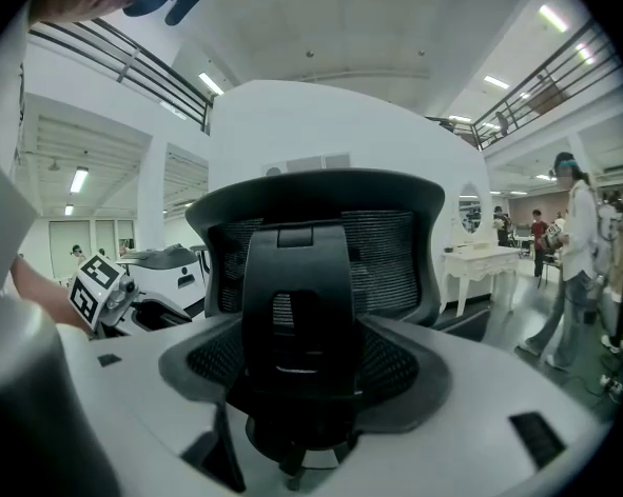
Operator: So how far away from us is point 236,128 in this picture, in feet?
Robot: Its depth is about 6.0 ft.
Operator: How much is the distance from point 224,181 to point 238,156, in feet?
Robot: About 1.4 ft apart.
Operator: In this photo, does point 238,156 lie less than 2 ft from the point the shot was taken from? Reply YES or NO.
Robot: NO
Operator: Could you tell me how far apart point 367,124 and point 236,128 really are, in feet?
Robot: roughly 5.9 ft
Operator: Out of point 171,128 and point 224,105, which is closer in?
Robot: Point 171,128 is the nearer one.
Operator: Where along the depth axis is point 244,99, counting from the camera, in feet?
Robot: Approximately 5.7 ft.
